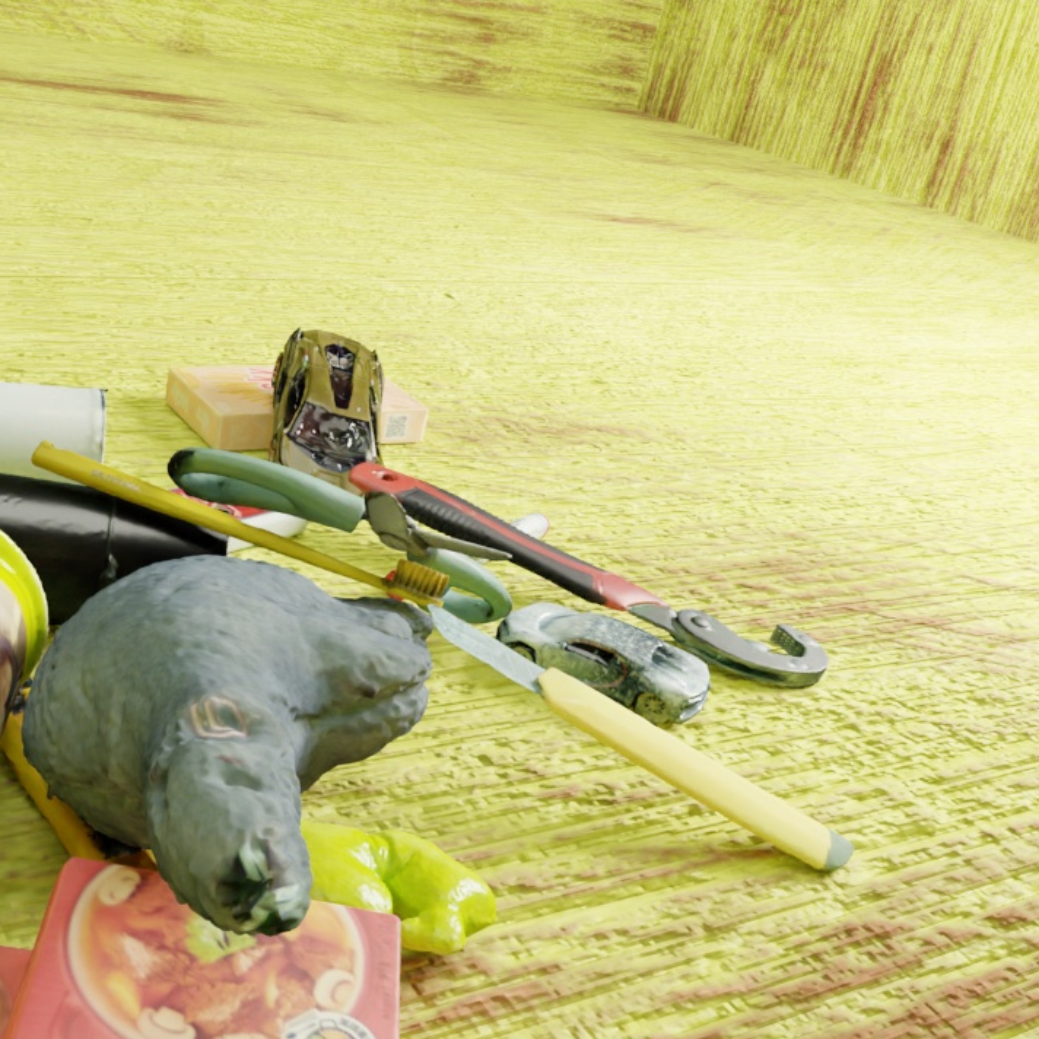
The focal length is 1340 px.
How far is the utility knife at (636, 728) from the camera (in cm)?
55.0
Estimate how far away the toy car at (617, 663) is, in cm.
64.6
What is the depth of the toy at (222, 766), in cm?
47.1
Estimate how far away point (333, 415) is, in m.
0.79
